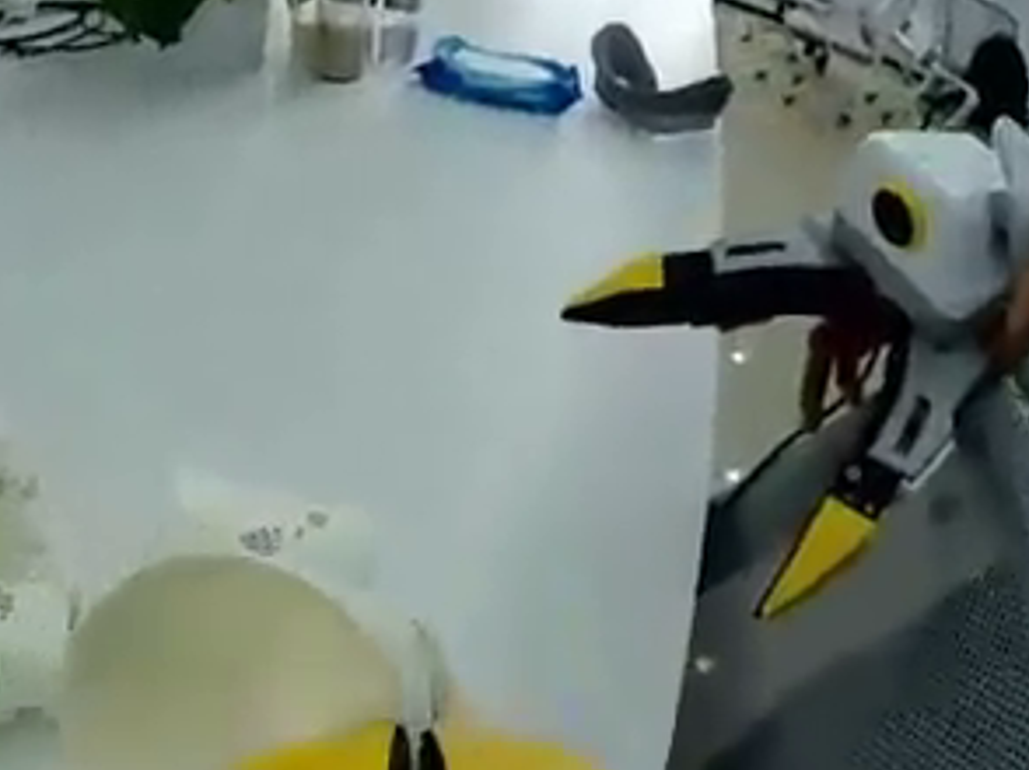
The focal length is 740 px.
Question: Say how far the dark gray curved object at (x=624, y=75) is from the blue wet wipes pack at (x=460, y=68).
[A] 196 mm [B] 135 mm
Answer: A

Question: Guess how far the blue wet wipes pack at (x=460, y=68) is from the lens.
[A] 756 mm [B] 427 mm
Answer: A

